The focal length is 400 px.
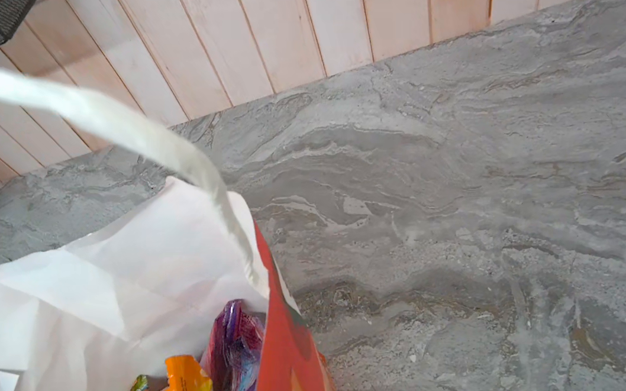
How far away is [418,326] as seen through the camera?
359 millimetres

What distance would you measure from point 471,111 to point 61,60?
1.798 ft

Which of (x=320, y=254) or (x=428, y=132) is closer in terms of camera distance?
(x=320, y=254)

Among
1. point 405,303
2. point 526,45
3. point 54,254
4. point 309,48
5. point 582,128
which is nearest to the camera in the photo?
point 54,254

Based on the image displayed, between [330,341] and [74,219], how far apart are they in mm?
457

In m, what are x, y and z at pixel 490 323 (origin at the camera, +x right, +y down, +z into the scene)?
(0.143, 0.102, 0.348)

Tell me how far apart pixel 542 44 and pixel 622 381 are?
34.4 centimetres

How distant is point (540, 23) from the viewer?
524 mm

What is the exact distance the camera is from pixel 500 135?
451mm

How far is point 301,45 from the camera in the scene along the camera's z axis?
0.554 m

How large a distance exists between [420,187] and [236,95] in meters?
0.310

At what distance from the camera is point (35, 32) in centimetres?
51.6

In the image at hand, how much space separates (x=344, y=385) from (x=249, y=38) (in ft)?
1.374

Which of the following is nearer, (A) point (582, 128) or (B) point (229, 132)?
(A) point (582, 128)

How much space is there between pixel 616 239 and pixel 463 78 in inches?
9.02

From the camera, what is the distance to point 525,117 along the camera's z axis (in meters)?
0.456

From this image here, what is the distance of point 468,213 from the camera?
410 millimetres

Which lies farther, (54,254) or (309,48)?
(309,48)

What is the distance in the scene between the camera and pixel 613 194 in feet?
1.268

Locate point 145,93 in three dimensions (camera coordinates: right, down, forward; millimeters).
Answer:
(-261, -145, 594)

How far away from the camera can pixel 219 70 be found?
0.573 meters

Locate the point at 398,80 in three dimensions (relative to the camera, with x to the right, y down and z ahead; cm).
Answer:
(10.1, -13.3, 54.1)

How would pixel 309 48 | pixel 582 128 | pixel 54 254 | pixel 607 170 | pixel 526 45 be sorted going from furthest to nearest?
pixel 309 48, pixel 526 45, pixel 582 128, pixel 607 170, pixel 54 254
